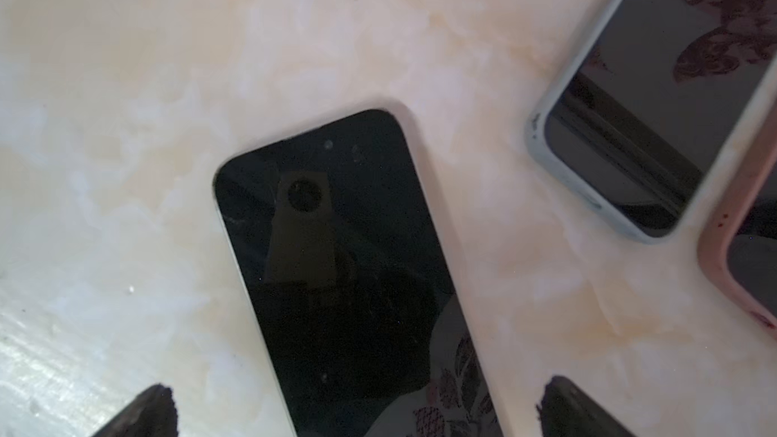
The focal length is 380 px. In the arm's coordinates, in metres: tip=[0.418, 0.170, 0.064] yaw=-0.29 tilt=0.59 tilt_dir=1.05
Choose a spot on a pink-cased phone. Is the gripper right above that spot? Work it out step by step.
Pink-cased phone: pixel (756, 172)
Spot straight below the gripper: (334, 352)
Error right in the picture ≈ 0.181 m
Error up in the picture ≈ 0.062 m
Picture right, in the arm's axes = (cos(yaw), sin(yaw)) = (cos(-0.29), sin(-0.29)) = (0.958, -0.286)
Picture up, in the arm's axes = (-sin(yaw), cos(yaw)) = (0.286, 0.958)
Move = error right × picture right + error up × picture up = 0.181 × (0.958, -0.286) + 0.062 × (0.286, 0.958) = (0.191, 0.008) m
New position = tip + move = (0.418, 0.170) + (0.191, 0.008) = (0.609, 0.178) m
Length of the move = √(0.191² + 0.008²) = 0.191 m
Lined up (within 0.02 m)? 0.191 ≥ 0.02, so no
